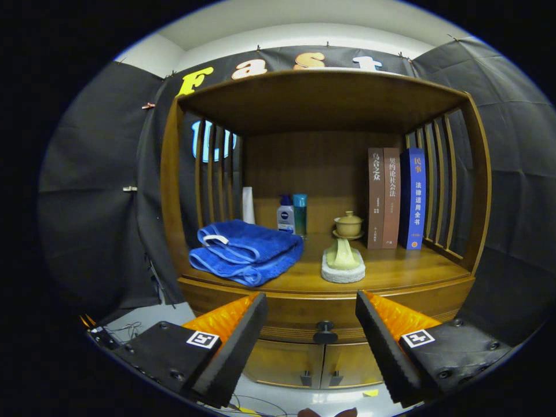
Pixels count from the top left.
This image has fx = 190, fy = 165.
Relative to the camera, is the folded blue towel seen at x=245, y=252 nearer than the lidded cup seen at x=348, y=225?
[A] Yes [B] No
[A]
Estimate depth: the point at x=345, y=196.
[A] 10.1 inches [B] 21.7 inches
[B]
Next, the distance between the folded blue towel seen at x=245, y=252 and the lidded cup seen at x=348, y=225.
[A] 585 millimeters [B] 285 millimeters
[B]
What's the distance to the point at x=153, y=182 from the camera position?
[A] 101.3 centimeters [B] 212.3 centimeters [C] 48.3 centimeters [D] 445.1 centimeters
[A]
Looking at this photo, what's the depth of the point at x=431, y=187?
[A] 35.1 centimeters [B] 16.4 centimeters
[A]
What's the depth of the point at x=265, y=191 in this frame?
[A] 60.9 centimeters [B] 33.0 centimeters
[A]
